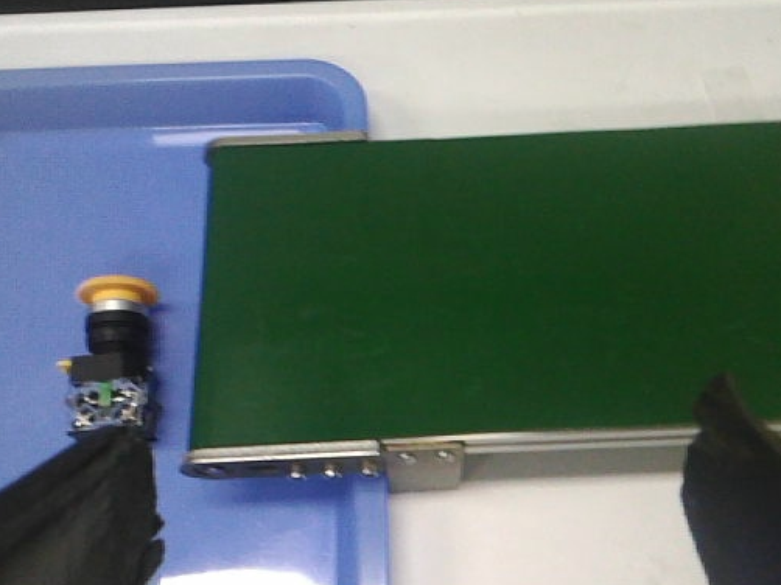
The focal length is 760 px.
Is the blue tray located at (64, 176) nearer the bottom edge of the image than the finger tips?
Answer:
no
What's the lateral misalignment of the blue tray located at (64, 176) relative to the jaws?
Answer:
left by 19.7 cm
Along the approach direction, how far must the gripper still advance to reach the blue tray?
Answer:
34.1 cm
